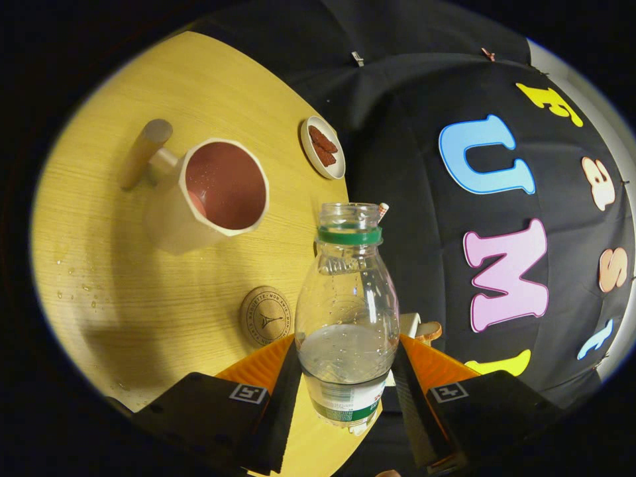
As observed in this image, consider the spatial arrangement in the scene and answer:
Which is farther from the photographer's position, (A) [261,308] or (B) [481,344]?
(B) [481,344]

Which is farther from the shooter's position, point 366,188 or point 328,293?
point 366,188

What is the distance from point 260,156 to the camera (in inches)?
13.90

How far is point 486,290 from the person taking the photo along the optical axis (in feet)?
1.530

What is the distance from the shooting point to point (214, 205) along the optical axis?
7.78 inches

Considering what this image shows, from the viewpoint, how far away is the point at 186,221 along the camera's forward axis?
0.409 feet

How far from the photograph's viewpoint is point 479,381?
0.174 feet

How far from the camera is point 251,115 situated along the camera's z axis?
0.346 meters

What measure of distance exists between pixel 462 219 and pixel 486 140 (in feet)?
1.103

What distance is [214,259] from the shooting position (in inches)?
9.29

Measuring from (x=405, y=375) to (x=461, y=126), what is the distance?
30.97 inches

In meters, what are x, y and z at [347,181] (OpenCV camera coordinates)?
(0.095, -0.223, 0.706)

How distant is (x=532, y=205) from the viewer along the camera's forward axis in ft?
1.307

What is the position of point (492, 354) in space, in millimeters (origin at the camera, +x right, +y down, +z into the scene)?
(547, 431, 426)

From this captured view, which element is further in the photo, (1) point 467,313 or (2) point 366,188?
(2) point 366,188

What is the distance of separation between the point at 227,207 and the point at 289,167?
10.95 inches

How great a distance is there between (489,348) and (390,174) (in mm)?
731

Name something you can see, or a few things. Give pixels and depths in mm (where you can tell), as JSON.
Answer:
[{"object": "worktop", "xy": [138, 264]}, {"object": "bottle", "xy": [347, 311], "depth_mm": 97}]
